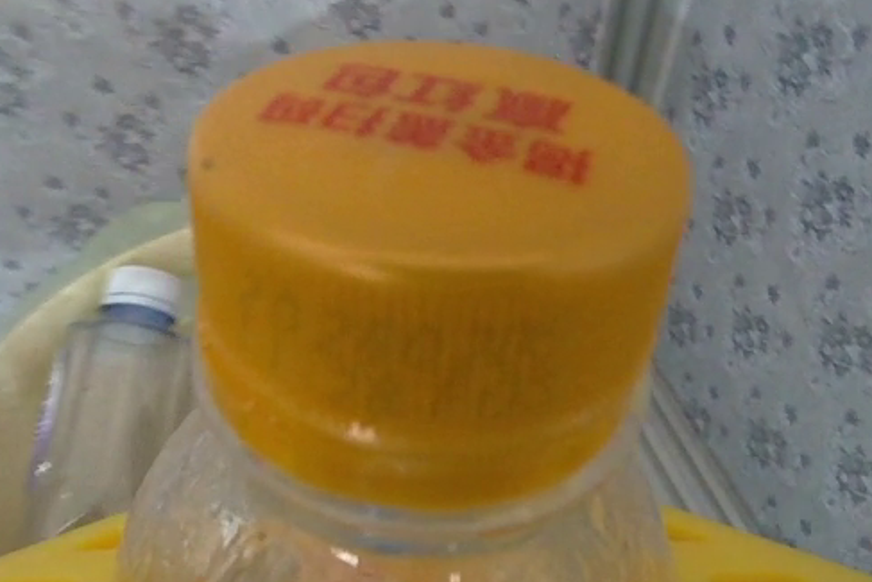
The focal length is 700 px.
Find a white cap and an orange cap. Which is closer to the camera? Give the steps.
White cap: pixel (133, 285), depth: about 29.9 cm
Orange cap: pixel (439, 226), depth: about 5.6 cm
Depths: 5.6 < 29.9
Closer: orange cap
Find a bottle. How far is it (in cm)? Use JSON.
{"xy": [400, 513], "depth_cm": 6.2}
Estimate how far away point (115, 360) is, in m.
0.28
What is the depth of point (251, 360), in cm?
6.1
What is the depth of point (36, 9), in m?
0.40
